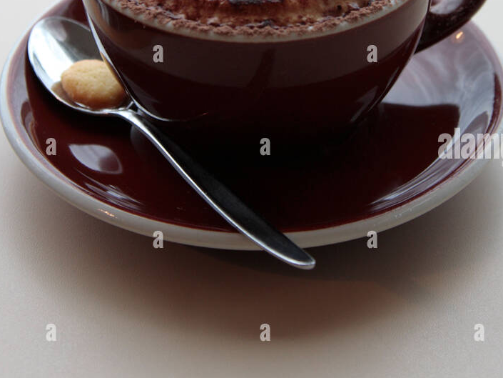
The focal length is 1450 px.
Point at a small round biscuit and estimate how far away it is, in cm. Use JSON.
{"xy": [92, 84], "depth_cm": 46.6}
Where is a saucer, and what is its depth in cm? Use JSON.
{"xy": [280, 178], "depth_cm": 43.6}
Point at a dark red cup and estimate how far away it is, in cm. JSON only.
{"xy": [284, 63], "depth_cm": 40.5}
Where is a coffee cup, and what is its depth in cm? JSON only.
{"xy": [280, 21], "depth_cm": 40.5}
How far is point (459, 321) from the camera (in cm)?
41.4
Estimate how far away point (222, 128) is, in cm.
42.6
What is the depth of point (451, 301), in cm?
41.8
